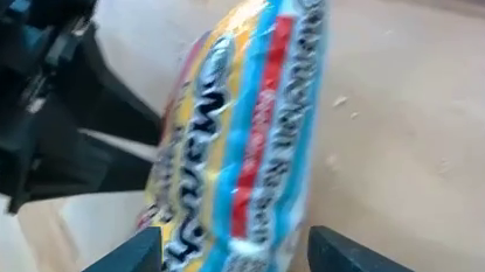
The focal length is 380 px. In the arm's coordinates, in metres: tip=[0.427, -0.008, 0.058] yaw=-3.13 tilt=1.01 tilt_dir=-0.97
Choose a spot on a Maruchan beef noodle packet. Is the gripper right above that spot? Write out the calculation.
Maruchan beef noodle packet: at (255, 63)
Spot straight below the gripper: (250, 250)
Error right in the image ~ 0.018 m
Error up in the image ~ 0.048 m
Image right, in the arm's axes = (cos(yaw), sin(yaw)) = (cos(-3.13), sin(-3.13)) = (-1.000, -0.012)
Image up, in the arm's axes = (-sin(yaw), cos(yaw)) = (0.012, -1.000)
Move = error right * image right + error up * image up = 0.018 * (-1.000, -0.012) + 0.048 * (0.012, -1.000) = (-0.017, -0.048) m
Goal = tip + move = (0.427, -0.008) + (-0.017, -0.048) = (0.410, -0.056) m
Length of the move = sqrt((-0.017)**2 + (-0.048)**2) = 0.051 m
Lined up (within 0.02 m)? 0.051 >= 0.02, so no
